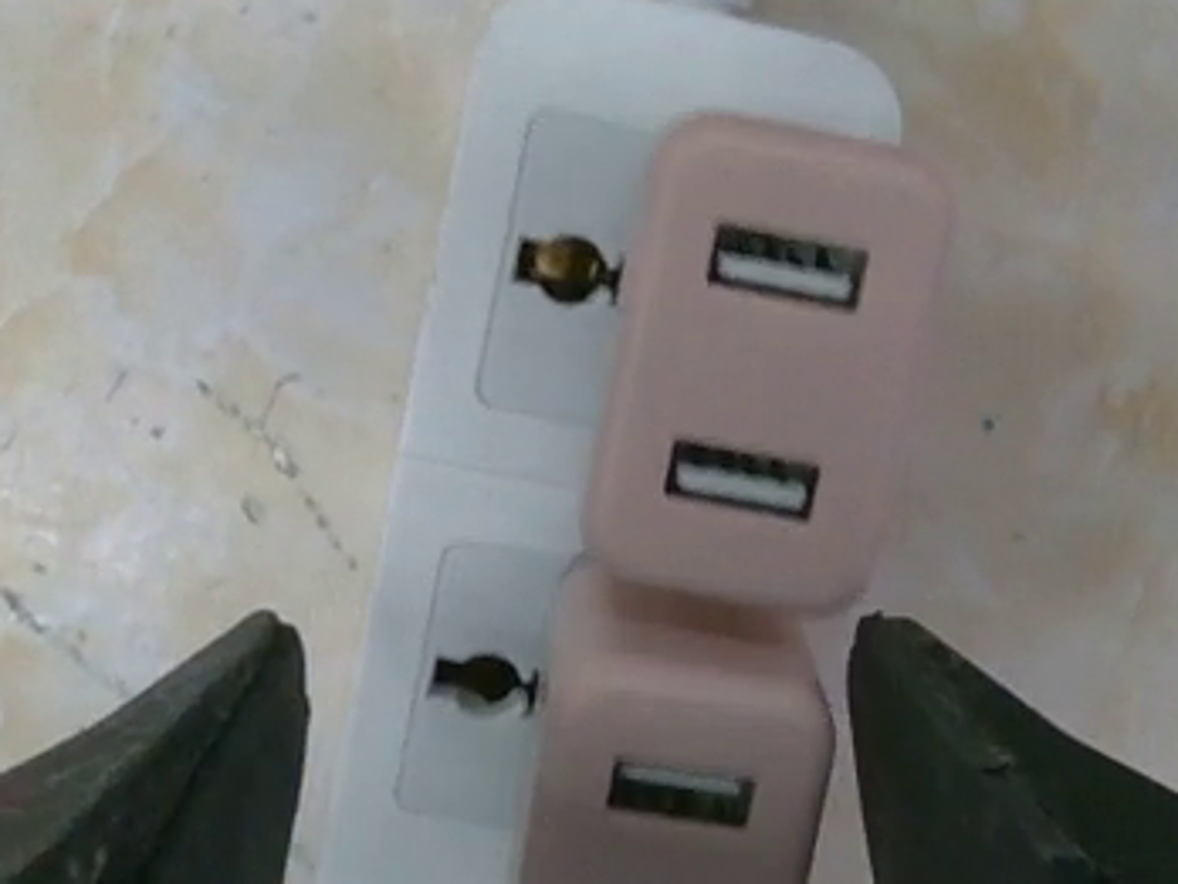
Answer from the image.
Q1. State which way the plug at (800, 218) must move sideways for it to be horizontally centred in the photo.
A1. left

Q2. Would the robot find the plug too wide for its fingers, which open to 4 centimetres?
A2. no

